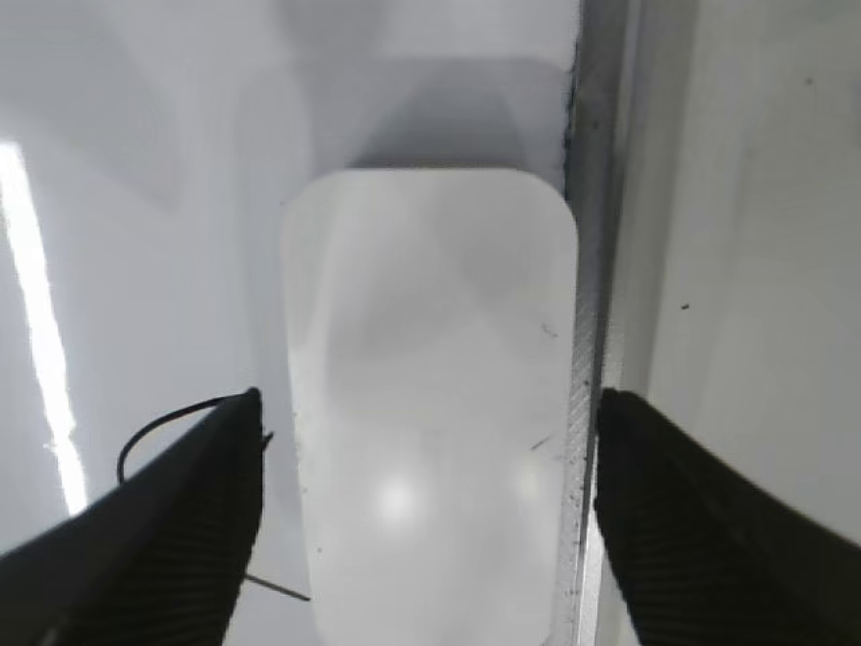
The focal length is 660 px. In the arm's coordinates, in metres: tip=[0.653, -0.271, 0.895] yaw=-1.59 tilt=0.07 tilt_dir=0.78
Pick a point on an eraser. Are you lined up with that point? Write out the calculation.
Eraser: at (431, 446)
Going straight down, the gripper lands at: (430, 373)
Error right in the picture ≈ 0.000 m
Error up in the picture ≈ -0.019 m
Picture right, in the arm's axes = (cos(yaw), sin(yaw)) = (cos(-1.59), sin(-1.59)) = (-0.019, -1.000)
Picture up, in the arm's axes = (-sin(yaw), cos(yaw)) = (1.000, -0.019)
Move = error right × picture right + error up × picture up = 0.000 × (-0.019, -1.000) + (-0.019) × (1.000, -0.019) = (-0.019, 0.000) m
Goal = tip + move = (0.653, -0.271) + (-0.019, 0.000) = (0.634, -0.271) m
Length of the move = √((-0.019)² + 0.000²) = 0.019 m
Lined up (within 0.02 m)? 0.019 < 0.02, so yes
